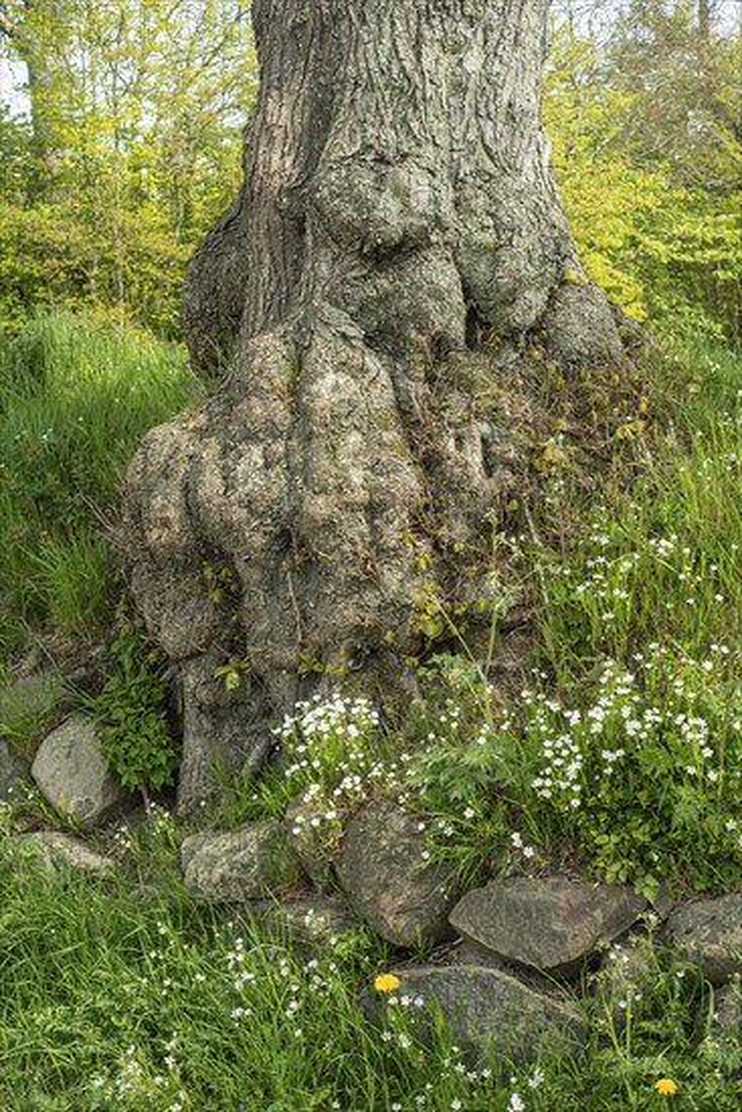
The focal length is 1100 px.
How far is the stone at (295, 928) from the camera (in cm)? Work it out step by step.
Edges: (262, 928), (351, 915)
True size: about 27.2 cm
Size in pixels = sqrt((351 - 262)^2 + (928 - 915)^2) = 90 px
Distance from the camera = focal length * true size / size in pixels = 1100 * 27.2 / 90 = 332.4 cm
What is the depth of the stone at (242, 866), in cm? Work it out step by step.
Edges: (183, 882), (300, 860)
True size: about 37.9 cm
Size in pixels = sqrt((300 - 183)^2 + (882 - 860)^2) = 119 px
Distance from the camera = focal length * true size / size in pixels = 1100 * 37.9 / 119 = 350.3 cm
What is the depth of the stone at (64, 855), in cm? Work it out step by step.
Edges: (19, 835), (107, 874)
True size: about 34.7 cm
Size in pixels = sqrt((107 - 19)^2 + (874 - 835)^2) = 96 px
Distance from the camera = focal length * true size / size in pixels = 1100 * 34.7 / 96 = 397.6 cm
